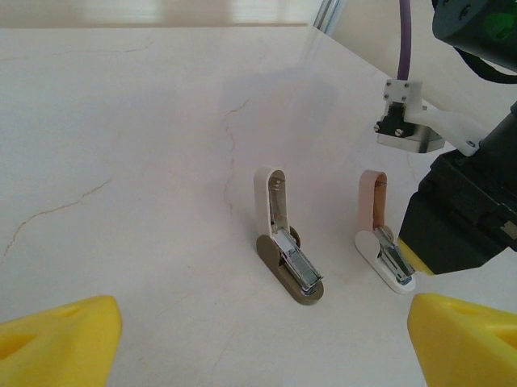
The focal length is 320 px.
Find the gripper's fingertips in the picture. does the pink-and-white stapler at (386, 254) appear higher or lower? higher
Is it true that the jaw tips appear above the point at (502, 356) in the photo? yes
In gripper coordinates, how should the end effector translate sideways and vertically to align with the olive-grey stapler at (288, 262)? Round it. right: 0.02 meters and down: 0.08 meters
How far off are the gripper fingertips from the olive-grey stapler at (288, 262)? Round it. 0.16 meters
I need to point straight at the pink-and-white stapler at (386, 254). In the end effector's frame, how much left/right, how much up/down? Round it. right: 0.11 meters and down: 0.10 meters
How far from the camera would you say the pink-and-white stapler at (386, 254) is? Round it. 0.28 meters
